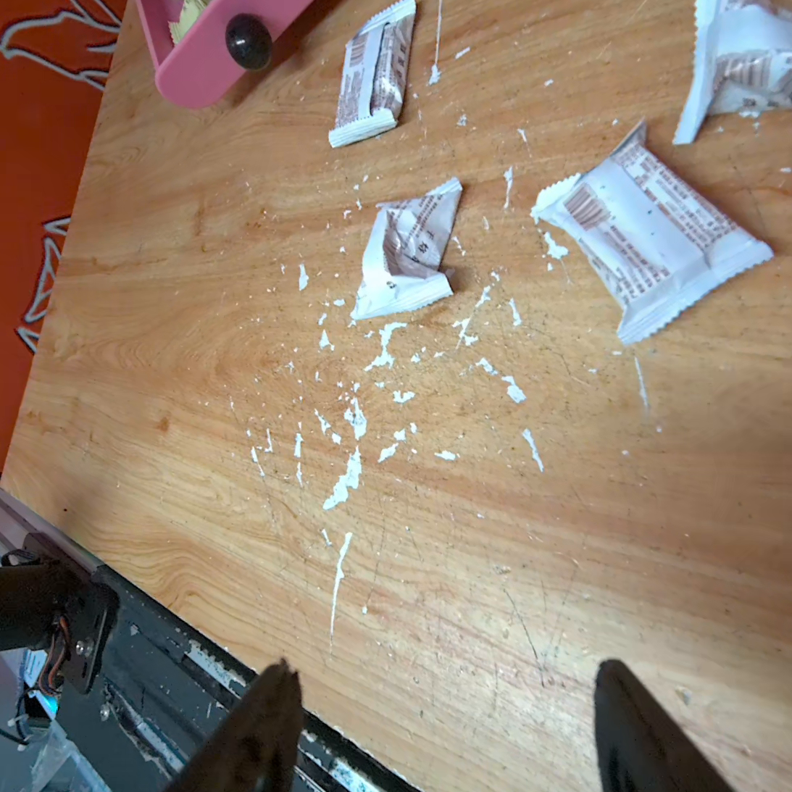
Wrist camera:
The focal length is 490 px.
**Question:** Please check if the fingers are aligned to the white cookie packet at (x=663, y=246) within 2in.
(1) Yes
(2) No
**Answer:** (2) No

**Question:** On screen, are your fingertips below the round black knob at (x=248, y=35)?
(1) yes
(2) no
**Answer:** (1) yes

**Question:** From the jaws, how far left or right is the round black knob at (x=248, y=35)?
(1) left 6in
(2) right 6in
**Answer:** (1) left 6in

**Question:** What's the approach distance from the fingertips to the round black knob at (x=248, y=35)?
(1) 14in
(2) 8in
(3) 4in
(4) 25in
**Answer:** (1) 14in

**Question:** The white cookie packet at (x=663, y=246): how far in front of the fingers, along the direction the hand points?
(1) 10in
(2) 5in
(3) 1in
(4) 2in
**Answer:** (2) 5in

